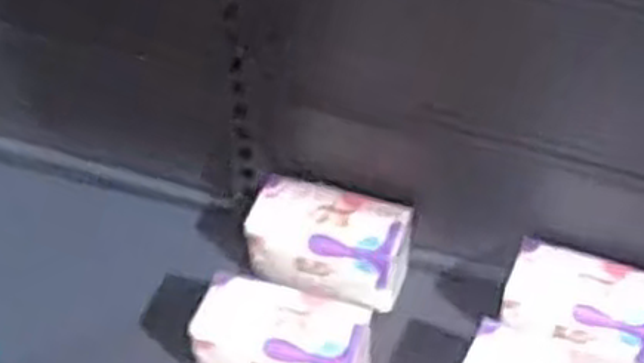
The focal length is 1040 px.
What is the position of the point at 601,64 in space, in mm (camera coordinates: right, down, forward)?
(217, -91, 796)

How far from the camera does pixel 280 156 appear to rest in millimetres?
877

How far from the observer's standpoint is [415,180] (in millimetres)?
884

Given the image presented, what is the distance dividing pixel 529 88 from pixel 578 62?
44 mm

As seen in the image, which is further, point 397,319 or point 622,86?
point 397,319

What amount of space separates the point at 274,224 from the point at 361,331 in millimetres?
125

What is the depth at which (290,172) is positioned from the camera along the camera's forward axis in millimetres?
885

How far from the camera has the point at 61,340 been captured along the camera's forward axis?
2.820 ft

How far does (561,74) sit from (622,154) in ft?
0.28

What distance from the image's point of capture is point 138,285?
0.92m

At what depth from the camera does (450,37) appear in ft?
2.66

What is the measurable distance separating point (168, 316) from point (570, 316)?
0.35 meters

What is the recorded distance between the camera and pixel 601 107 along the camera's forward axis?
0.81 meters

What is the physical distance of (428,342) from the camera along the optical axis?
2.925 ft

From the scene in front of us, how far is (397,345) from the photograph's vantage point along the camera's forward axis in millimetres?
890

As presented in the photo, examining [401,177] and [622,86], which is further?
[401,177]

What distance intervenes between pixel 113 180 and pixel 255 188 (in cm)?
12.6

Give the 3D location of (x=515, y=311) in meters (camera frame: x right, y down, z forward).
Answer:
(0.156, 0.105, 0.821)

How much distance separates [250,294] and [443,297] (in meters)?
0.18

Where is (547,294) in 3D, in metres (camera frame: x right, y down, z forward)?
(0.181, 0.090, 0.820)

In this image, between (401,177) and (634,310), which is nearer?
(634,310)
